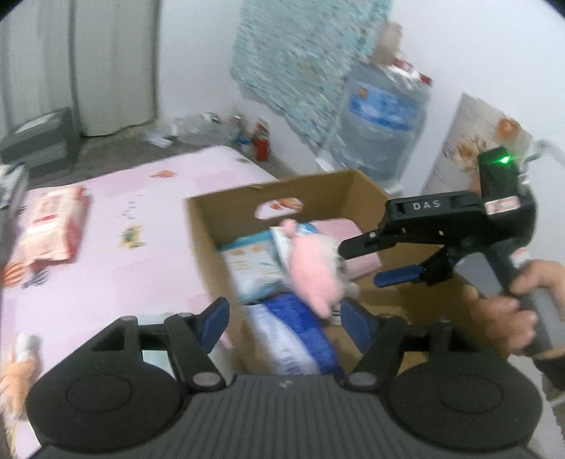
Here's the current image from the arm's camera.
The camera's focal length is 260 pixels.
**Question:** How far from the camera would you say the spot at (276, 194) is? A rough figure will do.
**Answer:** Roughly 0.4 m

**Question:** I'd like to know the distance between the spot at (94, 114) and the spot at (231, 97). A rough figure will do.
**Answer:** Roughly 1.2 m

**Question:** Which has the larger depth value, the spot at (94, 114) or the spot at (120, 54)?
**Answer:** The spot at (94, 114)

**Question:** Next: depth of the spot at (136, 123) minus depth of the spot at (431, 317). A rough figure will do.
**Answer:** Roughly 1.5 m

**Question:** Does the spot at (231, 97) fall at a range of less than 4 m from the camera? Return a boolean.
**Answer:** True

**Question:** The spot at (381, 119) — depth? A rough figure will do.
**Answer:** Roughly 0.7 m

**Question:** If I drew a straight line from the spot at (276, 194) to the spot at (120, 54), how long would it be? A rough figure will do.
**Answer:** Roughly 2.1 m

